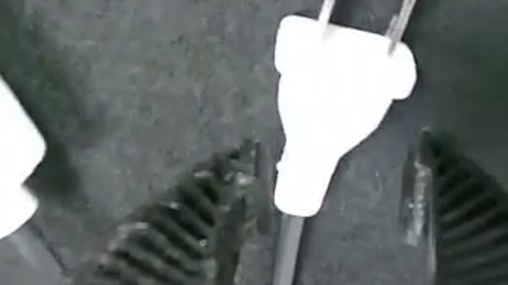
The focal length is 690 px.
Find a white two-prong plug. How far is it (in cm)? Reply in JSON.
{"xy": [343, 73], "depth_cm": 12.1}
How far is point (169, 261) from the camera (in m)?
0.10
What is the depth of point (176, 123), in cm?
13.4
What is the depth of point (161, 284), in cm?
9.4
